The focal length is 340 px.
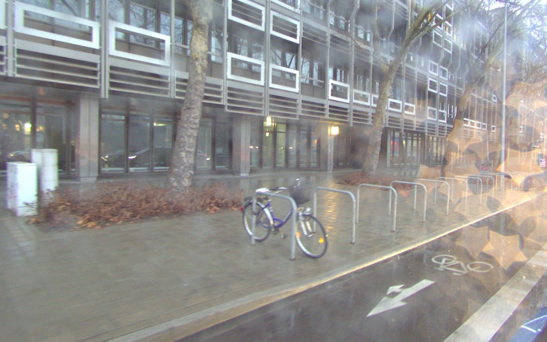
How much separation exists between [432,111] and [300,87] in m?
21.5

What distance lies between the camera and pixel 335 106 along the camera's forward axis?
2036 cm

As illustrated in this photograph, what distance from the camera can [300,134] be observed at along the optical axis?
2444cm

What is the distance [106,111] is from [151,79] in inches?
202

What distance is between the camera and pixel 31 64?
10.3 m

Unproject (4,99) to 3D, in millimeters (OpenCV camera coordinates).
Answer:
(-10279, -2627, 12506)

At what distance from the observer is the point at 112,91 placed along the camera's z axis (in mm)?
12039

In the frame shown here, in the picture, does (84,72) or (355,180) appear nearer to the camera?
(84,72)

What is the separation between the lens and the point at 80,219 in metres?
6.27

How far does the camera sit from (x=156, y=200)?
23.4 feet

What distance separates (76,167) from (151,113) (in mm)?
5263

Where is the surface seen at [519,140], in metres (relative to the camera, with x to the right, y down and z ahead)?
(35.78, -4.30, 50.97)

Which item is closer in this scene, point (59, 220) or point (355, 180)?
point (59, 220)

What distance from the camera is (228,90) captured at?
14537mm

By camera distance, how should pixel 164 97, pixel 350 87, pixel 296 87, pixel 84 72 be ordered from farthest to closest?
pixel 350 87, pixel 296 87, pixel 164 97, pixel 84 72

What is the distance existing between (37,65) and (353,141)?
24.0 meters

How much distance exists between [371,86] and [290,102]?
725 centimetres

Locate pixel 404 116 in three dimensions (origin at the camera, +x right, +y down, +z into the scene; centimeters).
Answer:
(1014, -405, 2674)

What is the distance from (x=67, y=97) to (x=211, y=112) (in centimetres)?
682

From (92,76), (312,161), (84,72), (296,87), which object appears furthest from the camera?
(312,161)

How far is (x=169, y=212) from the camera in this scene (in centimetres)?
736

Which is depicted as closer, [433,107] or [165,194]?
[165,194]

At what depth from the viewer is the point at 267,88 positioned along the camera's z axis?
16050mm
